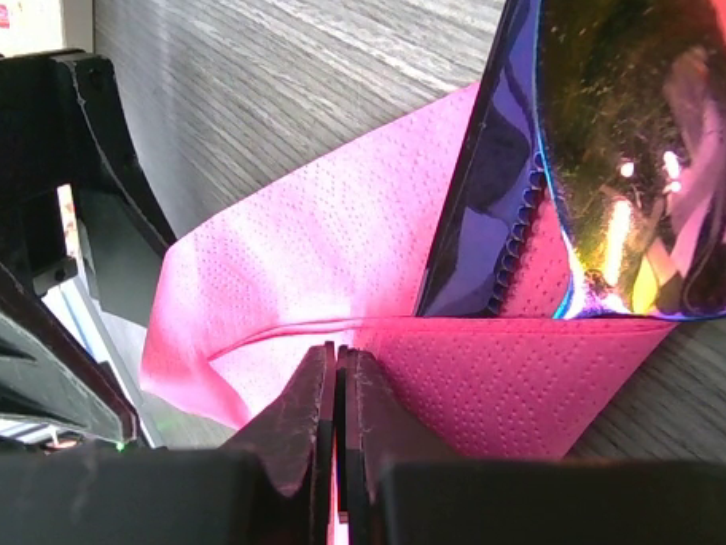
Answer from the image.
| farther target (the surface at (542, 176), the surface at (191, 217)) | the surface at (191, 217) |
| depth margin the surface at (238, 314) over the surface at (513, 284) | 9 centimetres |
| farther of the surface at (327, 150) and the surface at (534, 316) | the surface at (327, 150) |
| direct distance the surface at (534, 316)–the surface at (542, 176) | 2 centimetres |
| the surface at (457, 193) depth from viewpoint | 11 centimetres |
